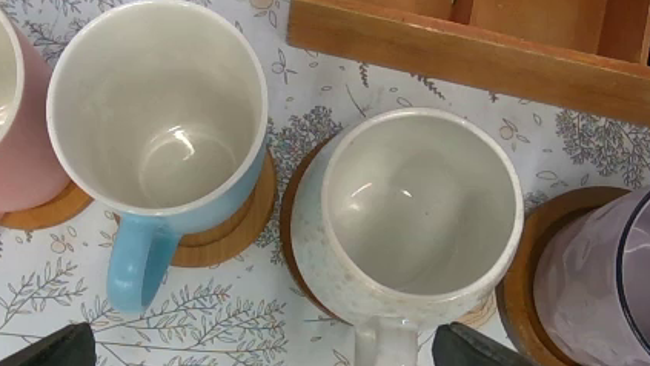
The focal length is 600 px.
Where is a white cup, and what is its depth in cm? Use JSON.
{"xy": [409, 203], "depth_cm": 31.7}
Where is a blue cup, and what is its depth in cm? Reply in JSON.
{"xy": [157, 103], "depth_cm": 29.2}
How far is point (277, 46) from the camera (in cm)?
33.6
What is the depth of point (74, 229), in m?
0.325
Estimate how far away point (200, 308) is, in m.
0.320
